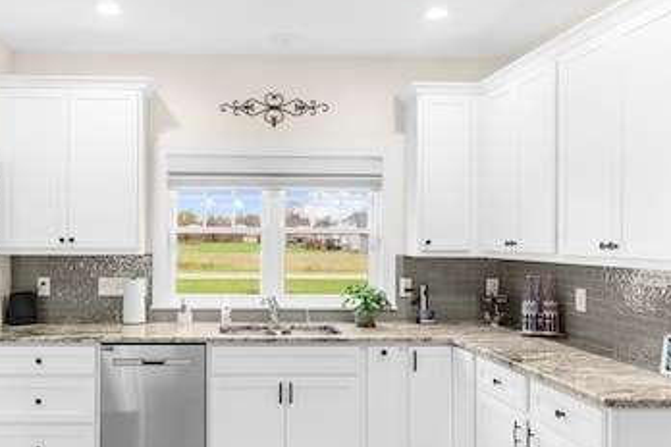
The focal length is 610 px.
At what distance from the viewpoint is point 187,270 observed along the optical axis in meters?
4.22

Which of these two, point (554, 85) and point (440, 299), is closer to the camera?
point (554, 85)

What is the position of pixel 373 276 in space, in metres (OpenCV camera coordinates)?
(0.25, 0.39, 4.50)

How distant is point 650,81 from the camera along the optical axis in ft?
8.98

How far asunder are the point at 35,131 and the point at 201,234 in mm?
1298

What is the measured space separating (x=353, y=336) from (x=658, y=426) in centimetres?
169

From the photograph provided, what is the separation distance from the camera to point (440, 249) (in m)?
4.17

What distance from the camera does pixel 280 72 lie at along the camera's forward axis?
170 inches

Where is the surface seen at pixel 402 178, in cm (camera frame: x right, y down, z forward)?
(44, -31, 446)

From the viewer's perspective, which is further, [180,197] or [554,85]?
[180,197]

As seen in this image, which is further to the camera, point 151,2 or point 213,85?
point 213,85

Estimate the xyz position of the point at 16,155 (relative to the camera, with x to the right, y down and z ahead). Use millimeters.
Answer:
(-1995, -434, 3579)

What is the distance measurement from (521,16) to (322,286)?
2.09 metres

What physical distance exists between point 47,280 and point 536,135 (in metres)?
3.14

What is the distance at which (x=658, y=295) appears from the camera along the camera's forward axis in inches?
124

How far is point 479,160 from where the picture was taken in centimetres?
420

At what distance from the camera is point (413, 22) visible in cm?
374

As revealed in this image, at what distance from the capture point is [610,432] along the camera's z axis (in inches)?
96.7

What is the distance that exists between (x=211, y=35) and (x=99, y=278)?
1.76m

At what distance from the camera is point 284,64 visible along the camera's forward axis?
14.2 feet

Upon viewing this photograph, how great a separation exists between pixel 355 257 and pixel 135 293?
159 centimetres
